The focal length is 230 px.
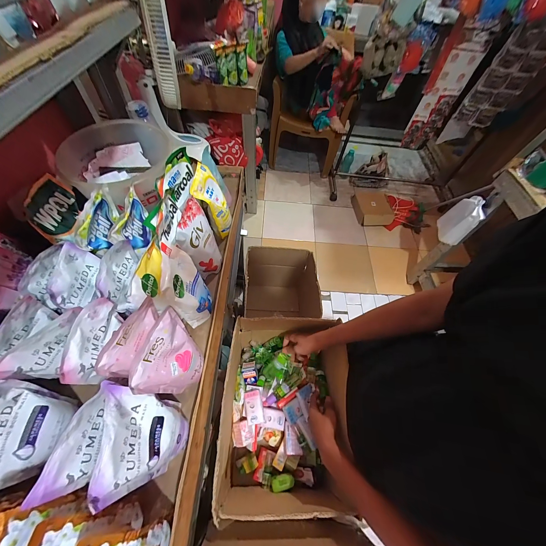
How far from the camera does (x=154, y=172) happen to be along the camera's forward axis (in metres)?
0.559

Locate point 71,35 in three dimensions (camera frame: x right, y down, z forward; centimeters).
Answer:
(-29.4, -34.8, 34.1)

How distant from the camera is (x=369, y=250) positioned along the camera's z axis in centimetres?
172.5

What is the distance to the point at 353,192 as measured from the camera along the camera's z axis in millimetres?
2100

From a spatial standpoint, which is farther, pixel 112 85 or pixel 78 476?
pixel 112 85

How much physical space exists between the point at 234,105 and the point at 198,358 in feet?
4.079

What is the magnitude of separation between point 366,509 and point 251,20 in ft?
6.972

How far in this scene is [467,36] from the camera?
1349 mm

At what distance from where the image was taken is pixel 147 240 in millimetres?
544

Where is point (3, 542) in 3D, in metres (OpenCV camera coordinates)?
(-0.292, 0.291, 0.252)

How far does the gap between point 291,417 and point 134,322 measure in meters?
0.496

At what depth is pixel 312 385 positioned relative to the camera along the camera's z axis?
27.18 inches

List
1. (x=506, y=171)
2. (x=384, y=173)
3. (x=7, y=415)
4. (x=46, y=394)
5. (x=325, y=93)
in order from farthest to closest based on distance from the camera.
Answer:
(x=384, y=173) → (x=325, y=93) → (x=506, y=171) → (x=46, y=394) → (x=7, y=415)

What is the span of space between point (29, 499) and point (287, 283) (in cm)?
104.0

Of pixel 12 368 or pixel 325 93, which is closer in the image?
pixel 12 368

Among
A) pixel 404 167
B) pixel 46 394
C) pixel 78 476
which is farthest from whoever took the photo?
pixel 404 167

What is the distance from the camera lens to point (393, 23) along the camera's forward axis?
124.0cm

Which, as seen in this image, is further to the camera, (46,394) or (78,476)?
(46,394)

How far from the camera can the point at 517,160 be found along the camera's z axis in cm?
99.2

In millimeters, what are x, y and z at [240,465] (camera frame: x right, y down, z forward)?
(-90, 536, 647)

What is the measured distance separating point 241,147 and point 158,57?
62.8 centimetres

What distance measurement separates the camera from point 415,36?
133.0cm

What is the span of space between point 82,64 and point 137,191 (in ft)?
1.149
